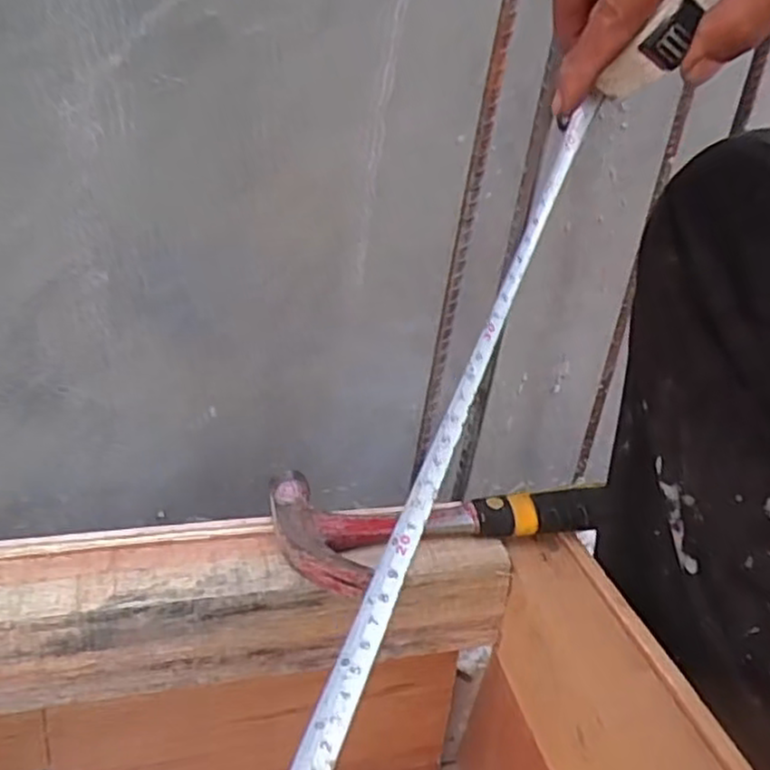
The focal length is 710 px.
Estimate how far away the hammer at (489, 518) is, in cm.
42.4
